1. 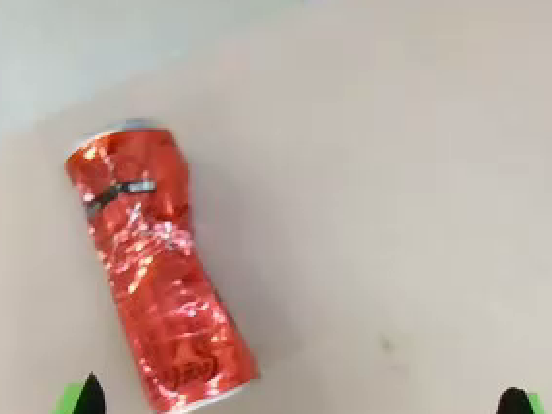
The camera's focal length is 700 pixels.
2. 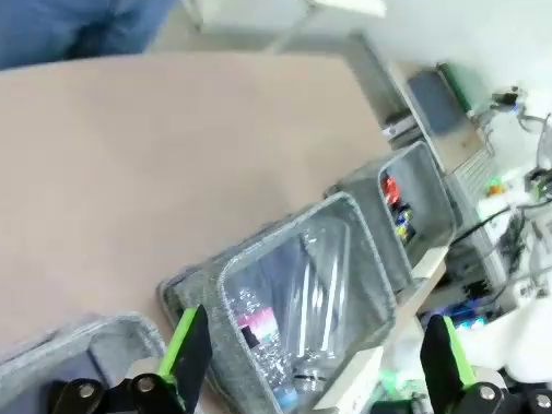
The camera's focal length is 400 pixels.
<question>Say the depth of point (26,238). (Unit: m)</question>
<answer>approximately 0.340 m</answer>
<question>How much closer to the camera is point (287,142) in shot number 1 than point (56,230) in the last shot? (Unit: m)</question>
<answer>0.065 m</answer>
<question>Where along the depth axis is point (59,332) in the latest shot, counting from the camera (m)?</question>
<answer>approximately 0.317 m</answer>
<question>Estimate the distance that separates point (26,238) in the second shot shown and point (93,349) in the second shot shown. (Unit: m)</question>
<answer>approximately 0.133 m</answer>
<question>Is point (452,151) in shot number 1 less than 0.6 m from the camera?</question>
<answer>yes</answer>
